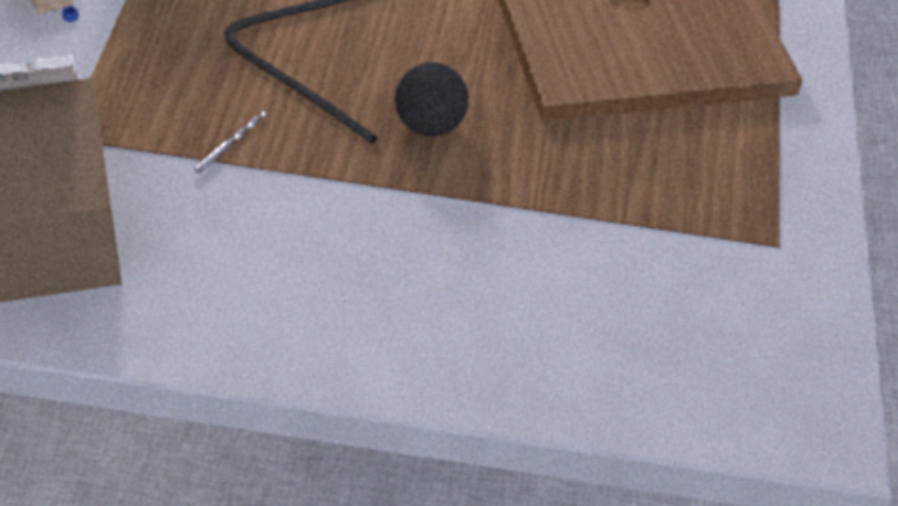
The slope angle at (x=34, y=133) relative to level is 0°.
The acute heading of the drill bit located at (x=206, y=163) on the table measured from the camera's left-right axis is 55°.
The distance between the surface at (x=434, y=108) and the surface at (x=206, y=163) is 5.2 inches.
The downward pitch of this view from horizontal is 49°.
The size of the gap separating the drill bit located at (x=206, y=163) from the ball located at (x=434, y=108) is 3.0 inches.
